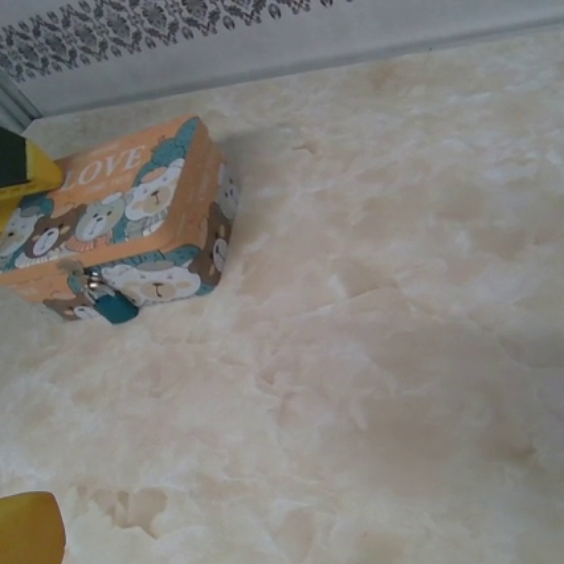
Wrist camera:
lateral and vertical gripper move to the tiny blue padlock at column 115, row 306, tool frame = 153 millimeters to the left and 91 millimeters down
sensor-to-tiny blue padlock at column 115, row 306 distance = 400 millimeters
